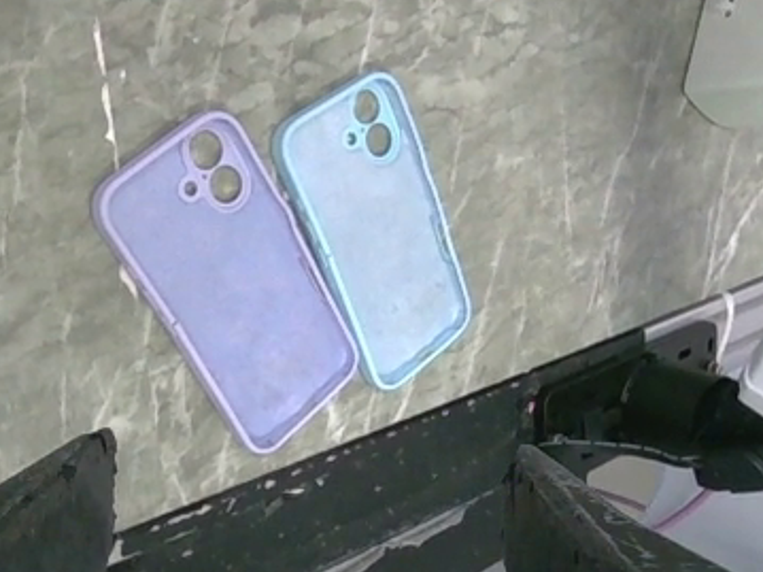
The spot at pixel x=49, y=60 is 0 mm above the table.
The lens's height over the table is 355 mm.
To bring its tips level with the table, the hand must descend 241 mm.
